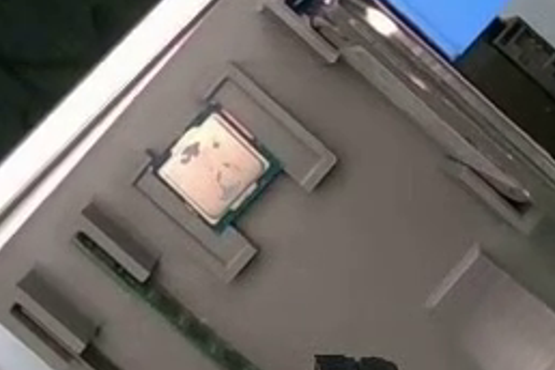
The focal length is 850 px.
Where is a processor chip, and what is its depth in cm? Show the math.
Position in the image: (214, 164)
Edge pixels: (182, 135), (248, 200)
Size in pixels = sqrt((248 - 182)^2 + (200 - 135)^2) = 93 px
Real size: about 3.5 cm
Depth = focal length * real size / size in pixels = 850 * 3.5 / 93 = 32.0 cm
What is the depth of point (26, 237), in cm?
33.7
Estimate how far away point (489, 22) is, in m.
0.189
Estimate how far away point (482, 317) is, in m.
0.288
